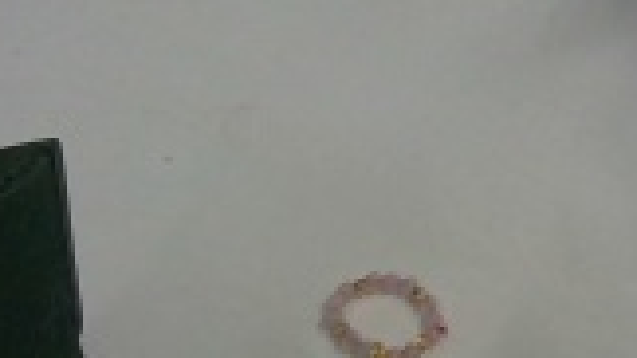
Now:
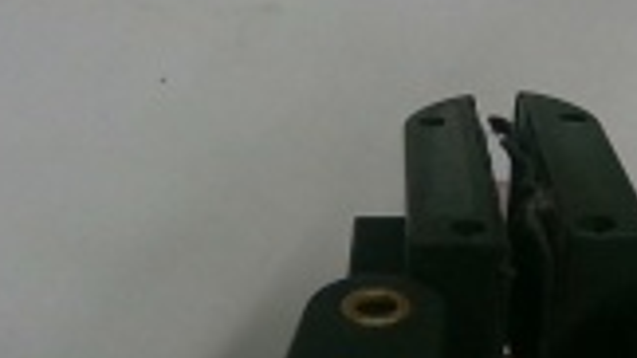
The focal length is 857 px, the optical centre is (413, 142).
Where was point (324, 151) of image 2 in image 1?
[300, 203]
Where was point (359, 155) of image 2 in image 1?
[328, 204]
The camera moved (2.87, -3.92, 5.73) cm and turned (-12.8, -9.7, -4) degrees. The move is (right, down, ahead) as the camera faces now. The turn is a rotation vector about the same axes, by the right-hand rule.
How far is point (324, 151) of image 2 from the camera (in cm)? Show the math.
Match in image 1: (300, 203)
Lens distortion: small
Without the rotation = (300, 203) rotated by (12.8, 9.7, 4) degrees = (449, 7)
Shift in y = 7 - 151 = -144 px
Pixels from centre = 7 - 142 = -135 px
Depth = (focal length · move down - pixels from centre · move ahead) / shift = (857 · (-3.92) - (-135) · 5.73) / (-144) = (-3359.44 - (-773.55)) / (-144) = -2585.89 / (-144) = 18.0 cm
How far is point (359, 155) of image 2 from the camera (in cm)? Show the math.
Match in image 1: (328, 204)
Lens distortion: small
Without the rotation = (328, 204) rotated by (12.8, 9.7, 4) degrees = (476, 10)
Shift in y = 10 - 155 = -145 px
Pixels from centre = 10 - 142 = -132 px
Depth = (focal length · move down - pixels from centre · move ahead) / shift = (857 · (-3.92) - (-132) · 5.73) / (-145) = (-3359.44 - (-756.36)) / (-145) = -2603.08 / (-145) = 18.0 cm
